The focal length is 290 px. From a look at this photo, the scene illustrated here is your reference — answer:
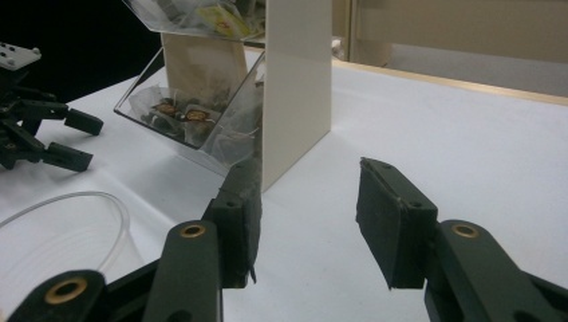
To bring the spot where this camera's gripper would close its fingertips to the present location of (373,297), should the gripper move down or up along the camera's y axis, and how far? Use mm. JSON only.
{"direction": "down", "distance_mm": 82}

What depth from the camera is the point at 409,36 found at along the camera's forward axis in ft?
4.889

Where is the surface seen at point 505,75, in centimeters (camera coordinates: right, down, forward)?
(146.2, -55.9, 190.1)

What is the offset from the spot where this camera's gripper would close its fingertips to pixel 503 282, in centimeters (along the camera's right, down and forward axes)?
(3.0, 1.5, -6.2)

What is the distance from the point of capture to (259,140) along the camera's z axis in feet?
0.833

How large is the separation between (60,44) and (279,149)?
1.109m

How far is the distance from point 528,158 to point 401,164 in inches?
4.72

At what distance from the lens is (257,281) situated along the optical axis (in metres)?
0.203

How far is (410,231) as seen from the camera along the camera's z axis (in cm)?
7.1

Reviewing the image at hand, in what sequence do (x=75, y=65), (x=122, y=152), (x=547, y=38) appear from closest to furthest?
(x=122, y=152), (x=75, y=65), (x=547, y=38)

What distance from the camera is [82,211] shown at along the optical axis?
151 mm

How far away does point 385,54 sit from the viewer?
2.123m

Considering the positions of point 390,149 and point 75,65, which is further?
point 75,65

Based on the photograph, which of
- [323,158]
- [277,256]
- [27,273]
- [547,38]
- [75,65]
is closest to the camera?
[27,273]

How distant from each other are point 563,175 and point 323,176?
21.2cm

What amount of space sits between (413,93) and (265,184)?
0.259m

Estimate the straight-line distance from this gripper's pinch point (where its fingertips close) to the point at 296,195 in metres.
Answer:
0.155

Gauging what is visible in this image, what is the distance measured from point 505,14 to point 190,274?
163.1cm

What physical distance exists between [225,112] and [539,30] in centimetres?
153.7

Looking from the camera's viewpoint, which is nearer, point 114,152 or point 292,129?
point 292,129

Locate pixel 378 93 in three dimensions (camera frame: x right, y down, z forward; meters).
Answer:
(0.132, -0.094, 0.405)

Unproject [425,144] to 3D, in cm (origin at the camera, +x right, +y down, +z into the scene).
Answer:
(15.0, -1.8, 30.8)

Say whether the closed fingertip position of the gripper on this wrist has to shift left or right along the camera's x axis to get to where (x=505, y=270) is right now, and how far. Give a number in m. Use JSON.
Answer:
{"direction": "right", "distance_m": 0.032}

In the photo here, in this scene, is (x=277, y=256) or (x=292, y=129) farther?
(x=292, y=129)

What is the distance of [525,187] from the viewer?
25.0 centimetres

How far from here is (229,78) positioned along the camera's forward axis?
1.062 feet

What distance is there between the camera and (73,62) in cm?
102.3
